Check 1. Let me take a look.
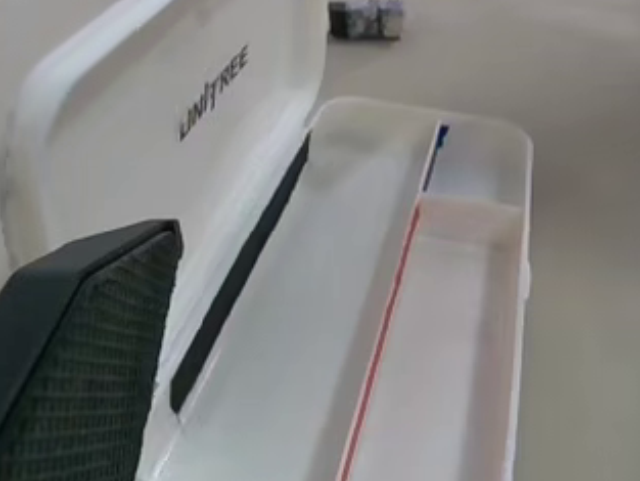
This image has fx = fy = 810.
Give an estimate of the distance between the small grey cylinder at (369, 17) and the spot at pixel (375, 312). 8.4 in
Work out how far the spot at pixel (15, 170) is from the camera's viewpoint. 5.4 in
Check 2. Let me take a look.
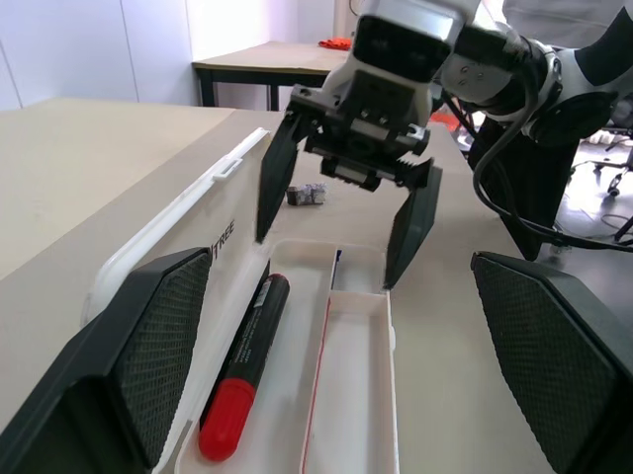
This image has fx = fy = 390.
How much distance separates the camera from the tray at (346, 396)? 7.7 in
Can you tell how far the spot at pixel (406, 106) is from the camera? 7.8 in
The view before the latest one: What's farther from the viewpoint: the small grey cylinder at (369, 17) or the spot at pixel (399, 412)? the small grey cylinder at (369, 17)
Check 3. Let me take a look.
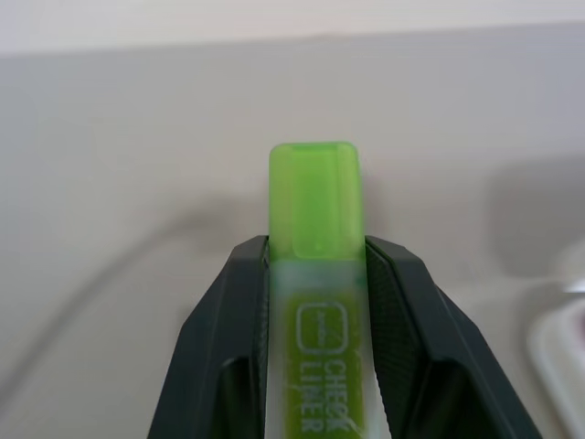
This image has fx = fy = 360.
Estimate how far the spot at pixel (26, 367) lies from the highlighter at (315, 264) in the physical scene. 4.2 in
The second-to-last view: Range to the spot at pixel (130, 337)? 2.4 in
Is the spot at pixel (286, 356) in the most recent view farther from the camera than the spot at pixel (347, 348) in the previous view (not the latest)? no
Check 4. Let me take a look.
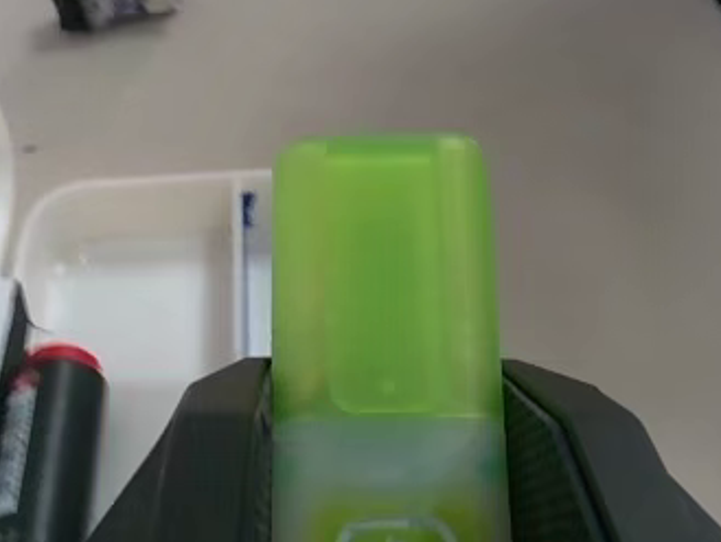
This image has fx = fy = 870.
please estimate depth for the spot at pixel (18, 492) 5.7 in
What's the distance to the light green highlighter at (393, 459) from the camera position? 3.3 in
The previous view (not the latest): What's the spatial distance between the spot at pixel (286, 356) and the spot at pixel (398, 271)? 1.2 in
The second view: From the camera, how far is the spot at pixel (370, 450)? 6.7 in
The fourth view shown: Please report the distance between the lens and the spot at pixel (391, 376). 3.5 in
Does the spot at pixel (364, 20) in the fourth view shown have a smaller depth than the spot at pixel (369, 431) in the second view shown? no
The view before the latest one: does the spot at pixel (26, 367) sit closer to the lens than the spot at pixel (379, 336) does no
